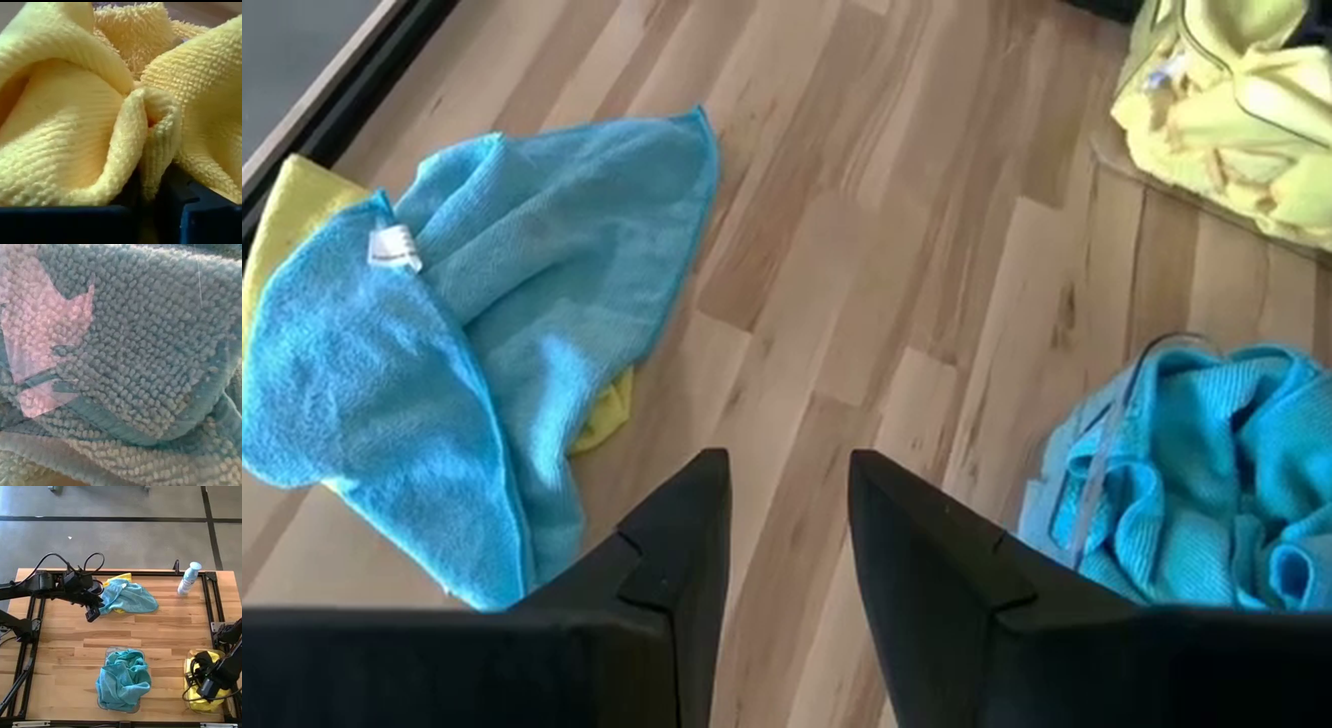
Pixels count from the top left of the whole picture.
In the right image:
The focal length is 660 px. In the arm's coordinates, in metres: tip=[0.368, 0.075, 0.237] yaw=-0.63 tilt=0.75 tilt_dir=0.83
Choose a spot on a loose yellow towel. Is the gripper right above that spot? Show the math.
Loose yellow towel: at (278, 231)
Going straight down, the gripper lands at: (713, 590)
Error right in the image ≈ -0.237 m
Error up in the image ≈ 0.177 m
Image right, in the arm's axes = (cos(yaw), sin(yaw)) = (cos(-0.63), sin(-0.63)) = (0.808, -0.589)
Image up, in the arm's axes = (-sin(yaw), cos(yaw)) = (0.589, 0.808)
Move = error right * image right + error up * image up = -0.237 * (0.808, -0.589) + 0.177 * (0.589, 0.808) = (-0.087, 0.283) m
Target = tip + move = (0.368, 0.075) + (-0.087, 0.283) = (0.281, 0.358) m
Length of the move = sqrt((-0.087)^2 + 0.283^2) = 0.296 m
Lined up (within 0.02 m)? 0.296 >= 0.02, so no
